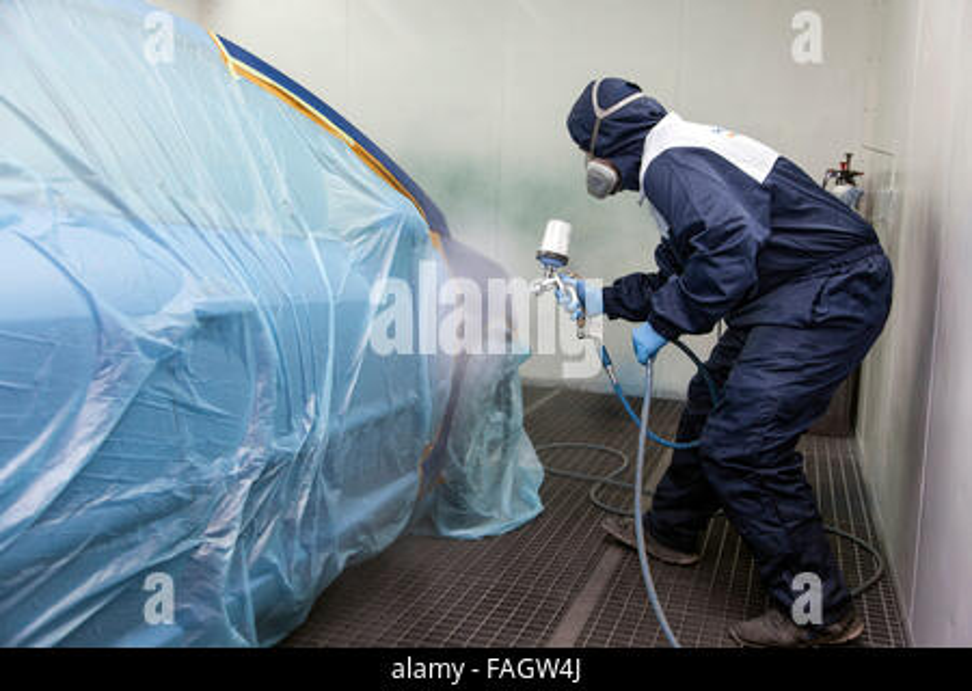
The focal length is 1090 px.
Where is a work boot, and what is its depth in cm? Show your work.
Position in the image: (793, 633)
Edges: (729, 631), (862, 629)
Apparent size = sqrt((862 - 729)^2 + (631 - 629)^2) = 133 px
Real size ≈ 30.0 cm
Depth = focal length * real size / apparent size = 1090 * 30.0 / 133 = 245.9 cm
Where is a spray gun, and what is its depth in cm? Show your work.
Position in the image: (558, 268)
Edges: (547, 223), (582, 340)
Apparent size = sqrt((582 - 547)^2 + (340 - 223)^2) = 122 px
Real size ≈ 30.6 cm
Depth = focal length * real size / apparent size = 1090 * 30.6 / 122 = 273.4 cm
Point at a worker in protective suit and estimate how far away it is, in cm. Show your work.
Position in the image: (763, 348)
Edges: (694, 124), (806, 642)
Apparent size = sqrt((806 - 694)^2 + (642 - 124)^2) = 530 px
Real size ≈ 118.3 cm
Depth = focal length * real size / apparent size = 1090 * 118.3 / 530 = 243.3 cm
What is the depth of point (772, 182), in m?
2.42
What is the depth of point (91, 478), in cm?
186.0
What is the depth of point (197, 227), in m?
2.08
